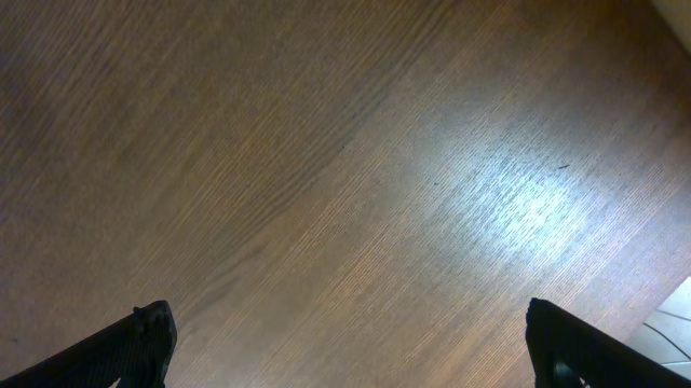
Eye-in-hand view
Prompt: Give me the depth of the surface at 637,254. Round it.
Response: roughly 14 in

Prompt: What's nearer the camera in this picture, the surface at 647,362 or the surface at 160,180?
Response: the surface at 647,362

Prompt: Along the optical axis, what's the offset from the surface at 36,61 to the surface at 300,329? Round it.
Response: roughly 3 in

Prompt: The surface at 550,371 is how far from the camera? Round it.
Response: roughly 3 in

Prompt: How far into the scene is the surface at 650,97, counting from the camera? Round it.
Response: roughly 13 in

Prompt: Could you work out the distance between the surface at 160,180 and the surface at 300,329? Round it.
Response: roughly 7 in

Prompt: I need the actual distance from the surface at 550,371 to the surface at 647,362, not the on-screen one. Round it.
Response: roughly 1 in

Prompt: dist the surface at 637,254 to the surface at 650,97? Round it.
Response: roughly 6 in

